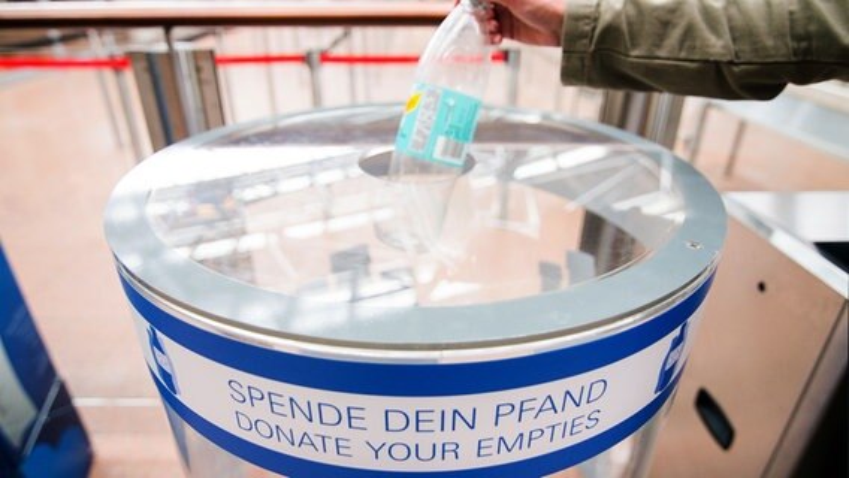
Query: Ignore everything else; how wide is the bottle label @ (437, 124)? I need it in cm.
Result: Around 7.9 centimeters.
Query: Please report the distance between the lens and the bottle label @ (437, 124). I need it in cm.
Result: Around 71.8 centimeters.
